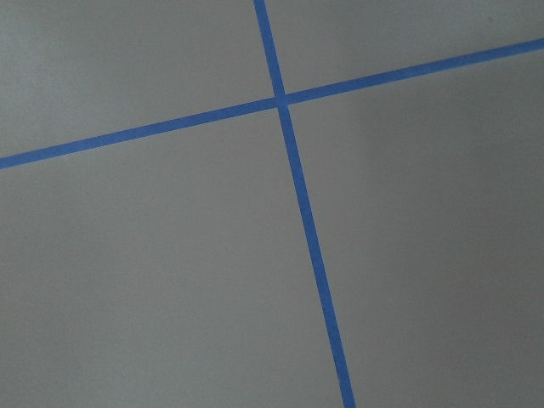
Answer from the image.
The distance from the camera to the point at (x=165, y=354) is 35.0 centimetres.
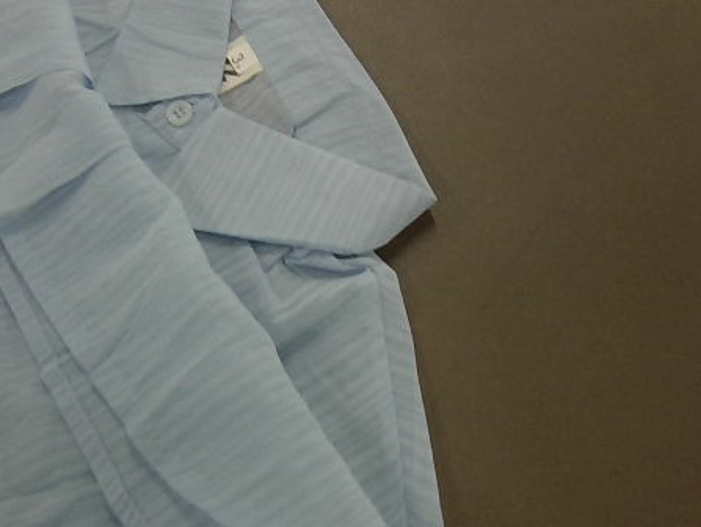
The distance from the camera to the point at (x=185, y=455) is 25.1 centimetres.
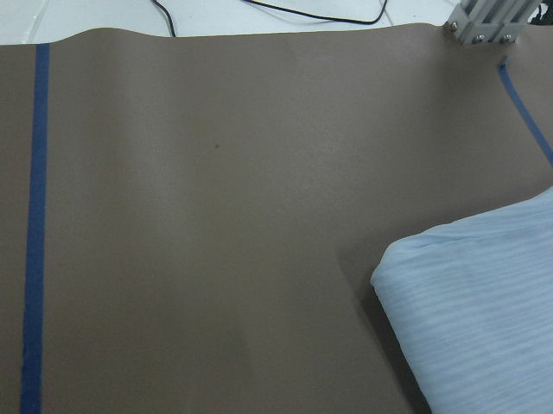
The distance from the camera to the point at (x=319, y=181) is 29.5 centimetres.
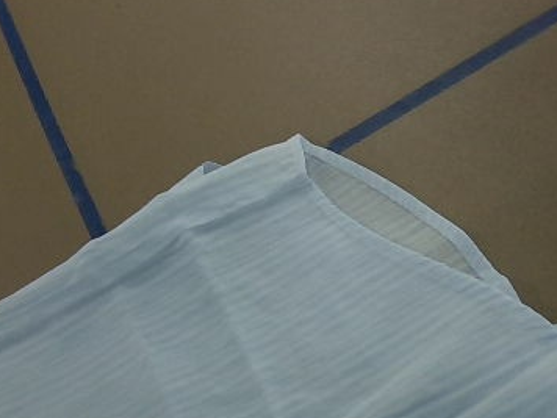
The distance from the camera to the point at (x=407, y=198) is 37.1 centimetres.
